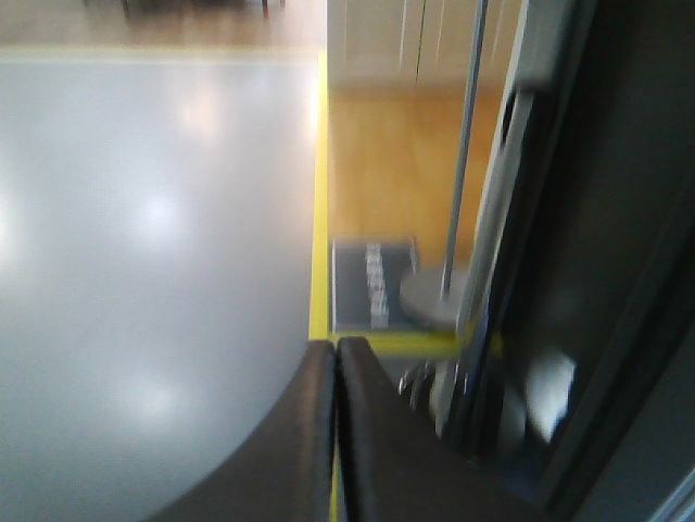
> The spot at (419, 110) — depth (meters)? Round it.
Approx. 2.6 m
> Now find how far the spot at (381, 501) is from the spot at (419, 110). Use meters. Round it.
Approx. 2.7 m
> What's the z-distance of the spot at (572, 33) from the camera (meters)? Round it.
Approx. 0.9 m
